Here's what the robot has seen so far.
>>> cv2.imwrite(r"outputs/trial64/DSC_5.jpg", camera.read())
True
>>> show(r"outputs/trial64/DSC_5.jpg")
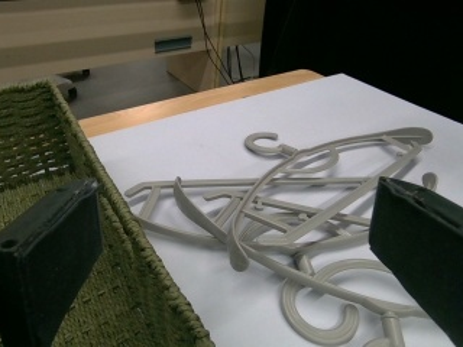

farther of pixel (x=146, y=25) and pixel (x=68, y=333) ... Pixel (x=146, y=25)
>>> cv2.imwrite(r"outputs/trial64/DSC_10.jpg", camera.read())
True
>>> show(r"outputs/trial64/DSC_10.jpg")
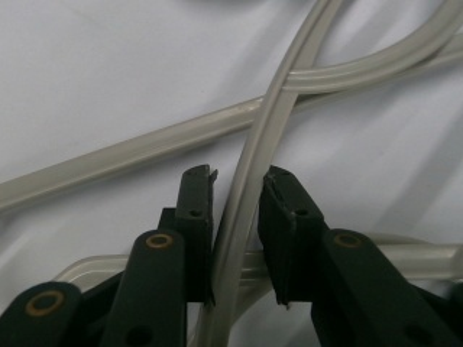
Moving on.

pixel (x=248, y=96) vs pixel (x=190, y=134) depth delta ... 3 cm
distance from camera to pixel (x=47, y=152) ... 13 cm
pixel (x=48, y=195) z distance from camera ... 11 cm
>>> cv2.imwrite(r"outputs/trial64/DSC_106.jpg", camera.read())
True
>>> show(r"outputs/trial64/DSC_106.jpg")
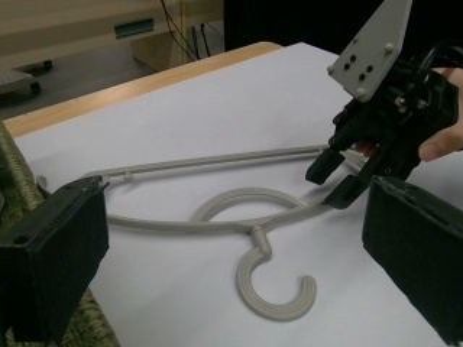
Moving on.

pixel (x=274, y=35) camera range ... 129 cm
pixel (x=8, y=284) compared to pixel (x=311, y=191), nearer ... Pixel (x=8, y=284)
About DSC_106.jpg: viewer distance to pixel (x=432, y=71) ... 24 cm
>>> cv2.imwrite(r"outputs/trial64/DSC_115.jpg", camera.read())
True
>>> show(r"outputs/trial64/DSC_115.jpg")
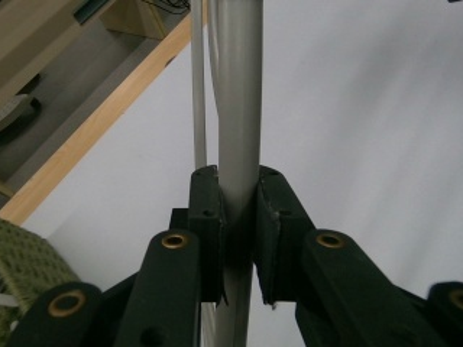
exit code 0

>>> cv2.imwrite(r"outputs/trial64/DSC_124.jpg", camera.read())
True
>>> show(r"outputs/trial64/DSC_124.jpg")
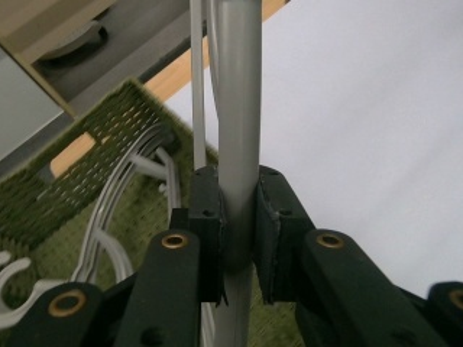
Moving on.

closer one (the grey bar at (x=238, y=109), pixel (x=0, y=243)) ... The grey bar at (x=238, y=109)
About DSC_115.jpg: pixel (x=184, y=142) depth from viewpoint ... 42 cm
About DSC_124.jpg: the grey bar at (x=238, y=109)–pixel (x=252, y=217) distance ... 3 cm
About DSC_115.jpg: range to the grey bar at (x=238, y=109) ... 8 cm
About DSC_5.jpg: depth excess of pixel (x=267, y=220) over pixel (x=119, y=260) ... 6 cm
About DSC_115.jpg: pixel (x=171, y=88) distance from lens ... 49 cm
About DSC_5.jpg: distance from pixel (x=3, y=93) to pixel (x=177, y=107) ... 31 cm
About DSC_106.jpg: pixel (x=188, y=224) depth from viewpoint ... 29 cm
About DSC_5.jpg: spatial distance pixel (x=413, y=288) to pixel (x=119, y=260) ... 22 cm
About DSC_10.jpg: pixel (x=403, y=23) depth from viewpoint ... 14 cm
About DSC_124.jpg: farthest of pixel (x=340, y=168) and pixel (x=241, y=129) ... Pixel (x=340, y=168)
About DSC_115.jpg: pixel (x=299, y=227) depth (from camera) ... 8 cm
